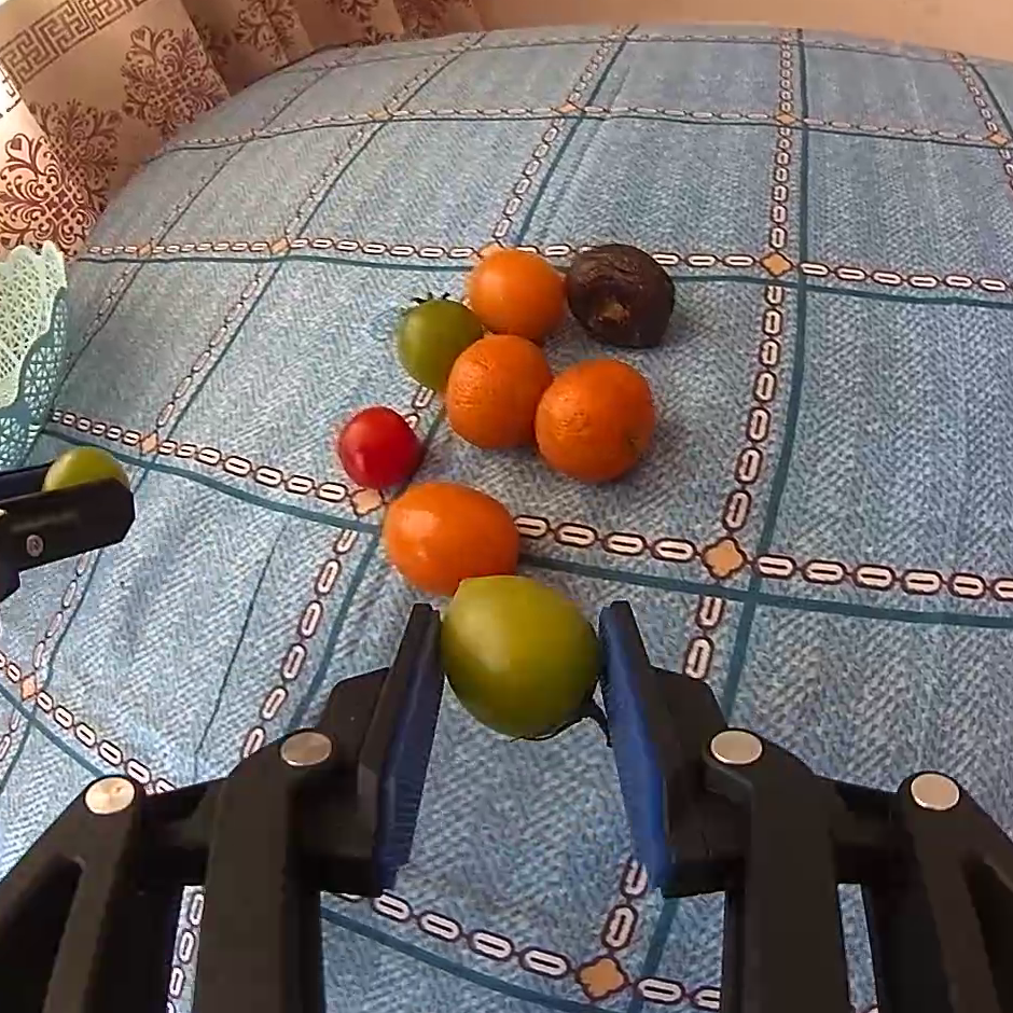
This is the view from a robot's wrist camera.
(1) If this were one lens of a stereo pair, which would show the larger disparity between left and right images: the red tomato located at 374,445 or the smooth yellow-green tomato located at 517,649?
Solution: the smooth yellow-green tomato
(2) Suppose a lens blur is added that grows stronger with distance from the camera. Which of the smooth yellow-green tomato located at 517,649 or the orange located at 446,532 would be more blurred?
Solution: the orange
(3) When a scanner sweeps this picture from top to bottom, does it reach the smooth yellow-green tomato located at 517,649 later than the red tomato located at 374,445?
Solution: yes
